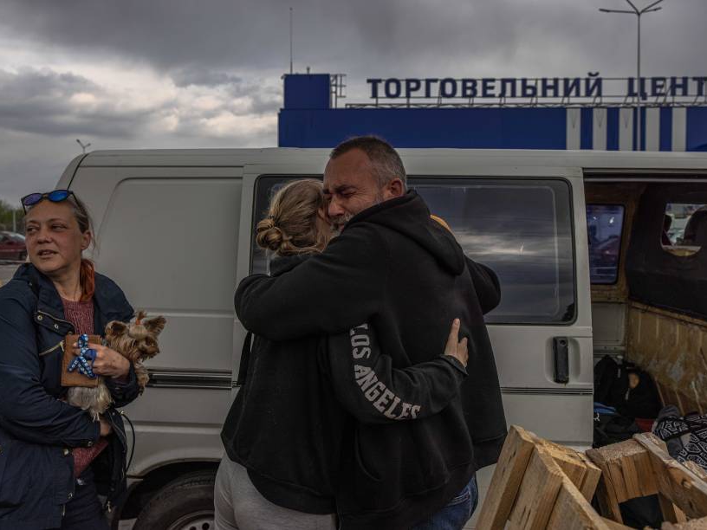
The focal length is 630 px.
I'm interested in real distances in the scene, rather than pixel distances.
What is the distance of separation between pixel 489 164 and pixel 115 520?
2412 millimetres

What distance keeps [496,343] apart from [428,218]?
50.0 inches

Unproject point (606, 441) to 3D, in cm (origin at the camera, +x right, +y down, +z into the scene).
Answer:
(138, 96, 344)

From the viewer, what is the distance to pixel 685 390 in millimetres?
4003

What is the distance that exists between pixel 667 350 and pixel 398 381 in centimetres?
332

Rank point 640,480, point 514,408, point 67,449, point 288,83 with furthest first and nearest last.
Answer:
point 288,83, point 514,408, point 67,449, point 640,480

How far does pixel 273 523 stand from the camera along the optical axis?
5.35 ft

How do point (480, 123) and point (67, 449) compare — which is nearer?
point (67, 449)

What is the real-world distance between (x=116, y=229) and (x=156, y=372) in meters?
0.70

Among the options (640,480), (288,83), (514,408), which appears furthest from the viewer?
(288,83)

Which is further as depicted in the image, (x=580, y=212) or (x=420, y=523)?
(x=580, y=212)

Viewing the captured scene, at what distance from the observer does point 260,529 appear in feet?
5.41

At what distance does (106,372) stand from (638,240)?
379 centimetres

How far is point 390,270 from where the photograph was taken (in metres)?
1.55

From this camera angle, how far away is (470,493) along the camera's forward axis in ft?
6.02

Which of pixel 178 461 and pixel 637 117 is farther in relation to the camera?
pixel 637 117

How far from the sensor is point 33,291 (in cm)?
202

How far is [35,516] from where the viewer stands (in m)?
1.92

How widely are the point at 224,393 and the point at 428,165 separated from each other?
4.57 ft

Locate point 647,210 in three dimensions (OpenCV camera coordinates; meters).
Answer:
(2.06, -0.38, 4.42)

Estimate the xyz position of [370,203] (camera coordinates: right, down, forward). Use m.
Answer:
(0.04, -0.16, 1.67)

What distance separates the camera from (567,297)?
2.82 meters

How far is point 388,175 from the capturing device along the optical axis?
5.53 ft
